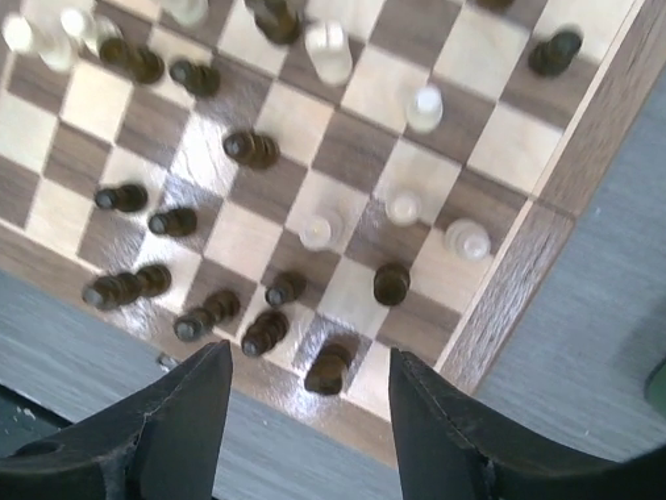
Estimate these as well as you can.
**Holding the board @ (515, 159) in place, does the gripper have to shift left to align with it horizontally? Answer yes or no.**
No.

**Relative to the dark brown rook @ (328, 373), which way is the board @ (515, 159) in the photo: right or left?**
Right.

**When the dark brown rook is moved to the board @ (515, 159), is the motion up or down in the image?**
Up.

